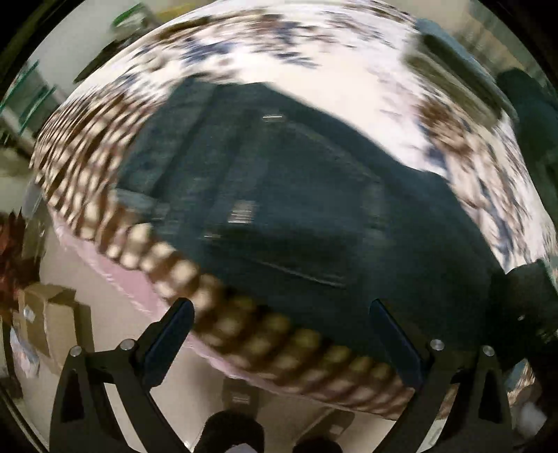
Locate the bedspread and estimate the distance from the camera (cm).
Answer: [314, 59], 24.5 centimetres
Find any pants and give the pixel.
Answer: [279, 195]
